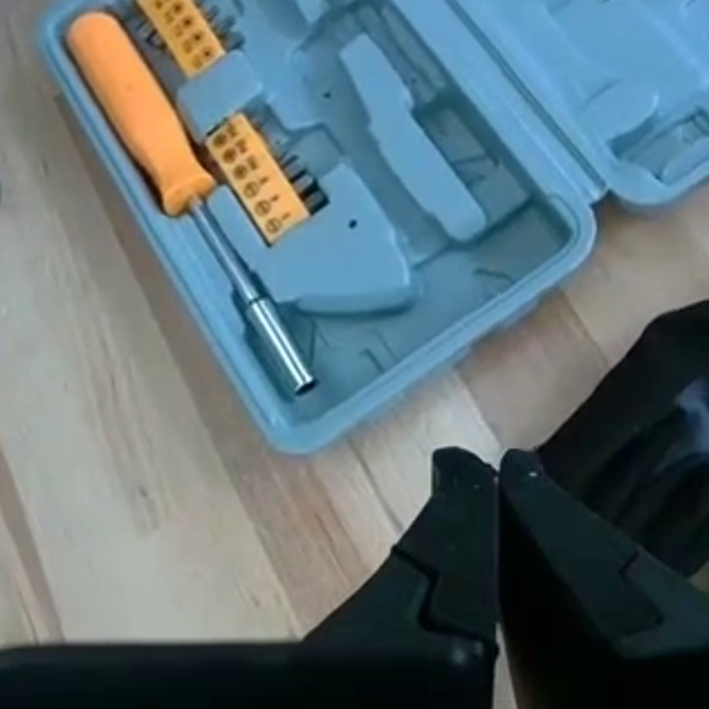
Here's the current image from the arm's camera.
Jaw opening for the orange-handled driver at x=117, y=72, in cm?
2.2 cm
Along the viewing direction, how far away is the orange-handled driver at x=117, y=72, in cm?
25.6 cm
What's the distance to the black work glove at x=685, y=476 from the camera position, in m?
0.213 m
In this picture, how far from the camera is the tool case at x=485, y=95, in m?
0.225 m
